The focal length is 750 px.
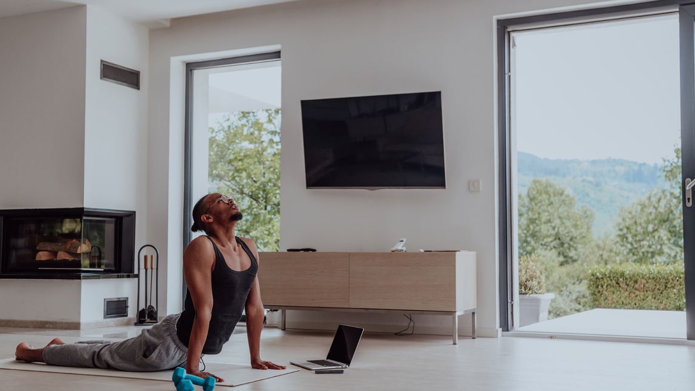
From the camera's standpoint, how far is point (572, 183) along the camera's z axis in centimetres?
1121

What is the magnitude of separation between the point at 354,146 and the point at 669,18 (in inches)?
97.1

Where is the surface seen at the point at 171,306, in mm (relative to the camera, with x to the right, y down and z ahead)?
(-1583, 1000, 6713)

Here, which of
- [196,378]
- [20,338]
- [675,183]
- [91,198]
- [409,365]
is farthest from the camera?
[675,183]

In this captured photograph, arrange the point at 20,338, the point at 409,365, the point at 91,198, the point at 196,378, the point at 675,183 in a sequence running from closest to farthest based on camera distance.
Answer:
the point at 196,378
the point at 409,365
the point at 20,338
the point at 91,198
the point at 675,183

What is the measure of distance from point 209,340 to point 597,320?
207 inches

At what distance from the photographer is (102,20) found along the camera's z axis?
21.1ft

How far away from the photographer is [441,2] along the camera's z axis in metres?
5.78

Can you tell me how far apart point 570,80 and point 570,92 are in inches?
6.4

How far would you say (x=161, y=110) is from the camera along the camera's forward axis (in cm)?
681

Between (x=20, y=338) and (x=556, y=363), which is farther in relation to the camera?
(x=20, y=338)

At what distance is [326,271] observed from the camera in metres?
5.44

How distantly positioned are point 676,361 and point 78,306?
4440 millimetres

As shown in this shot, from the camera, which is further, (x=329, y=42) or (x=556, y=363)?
(x=329, y=42)

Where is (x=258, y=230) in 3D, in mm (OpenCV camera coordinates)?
(-783, 312, 6594)

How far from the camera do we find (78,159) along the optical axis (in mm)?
6190

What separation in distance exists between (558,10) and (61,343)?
159 inches

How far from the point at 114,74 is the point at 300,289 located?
262cm

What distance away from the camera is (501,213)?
18.4 feet

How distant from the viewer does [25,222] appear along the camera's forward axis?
6.37 metres

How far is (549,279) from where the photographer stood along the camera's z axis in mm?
10996

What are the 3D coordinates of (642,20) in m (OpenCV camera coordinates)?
(2.12, -1.26, 5.38)
